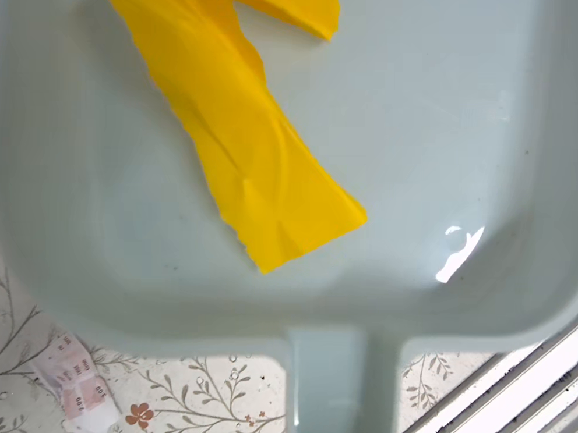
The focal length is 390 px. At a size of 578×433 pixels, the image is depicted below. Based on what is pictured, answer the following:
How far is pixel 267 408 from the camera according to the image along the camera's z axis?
29.5 cm

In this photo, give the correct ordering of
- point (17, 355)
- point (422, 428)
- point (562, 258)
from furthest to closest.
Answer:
point (17, 355) > point (422, 428) > point (562, 258)

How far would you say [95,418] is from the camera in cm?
29.3

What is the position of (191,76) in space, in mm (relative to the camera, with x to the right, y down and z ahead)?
(-21, -29, 95)

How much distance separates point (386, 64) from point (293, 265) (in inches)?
2.08

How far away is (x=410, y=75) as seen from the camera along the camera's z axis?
10.0 centimetres

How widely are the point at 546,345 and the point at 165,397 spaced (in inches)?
11.79

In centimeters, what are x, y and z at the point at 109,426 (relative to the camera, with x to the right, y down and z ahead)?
(-13.4, 15.1, 30.3)

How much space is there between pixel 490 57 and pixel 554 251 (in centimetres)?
4.9

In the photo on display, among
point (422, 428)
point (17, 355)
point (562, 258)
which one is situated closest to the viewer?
point (562, 258)

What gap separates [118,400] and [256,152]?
0.281m

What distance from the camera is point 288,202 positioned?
0.097 meters

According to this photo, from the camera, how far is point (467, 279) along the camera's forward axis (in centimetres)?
9.6

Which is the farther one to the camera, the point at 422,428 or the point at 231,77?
the point at 422,428

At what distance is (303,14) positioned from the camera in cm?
9.8

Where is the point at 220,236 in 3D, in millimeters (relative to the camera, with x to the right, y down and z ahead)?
(-16, 5, 98)

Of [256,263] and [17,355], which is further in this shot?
[17,355]

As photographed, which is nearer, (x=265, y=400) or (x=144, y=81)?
(x=144, y=81)

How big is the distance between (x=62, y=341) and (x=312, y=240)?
0.280 meters

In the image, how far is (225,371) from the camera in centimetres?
30.0

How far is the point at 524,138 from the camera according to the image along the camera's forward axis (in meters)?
0.098

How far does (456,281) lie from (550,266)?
22 mm

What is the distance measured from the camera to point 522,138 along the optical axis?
9.8cm
